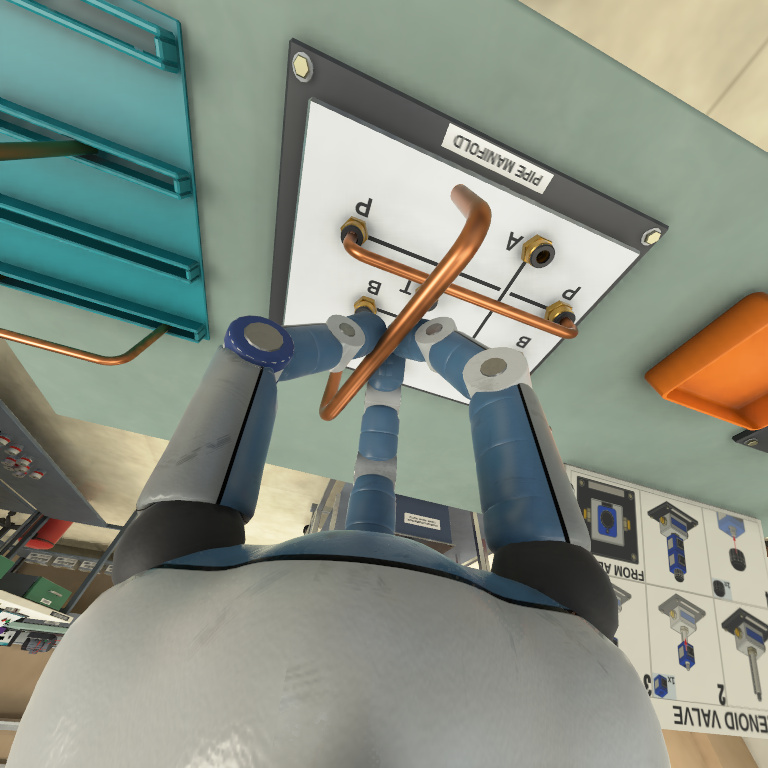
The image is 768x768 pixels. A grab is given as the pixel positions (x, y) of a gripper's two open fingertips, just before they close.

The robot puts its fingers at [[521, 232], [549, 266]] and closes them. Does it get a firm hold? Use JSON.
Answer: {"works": true}

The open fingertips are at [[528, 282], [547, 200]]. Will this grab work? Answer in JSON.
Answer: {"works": false, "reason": "blocked"}

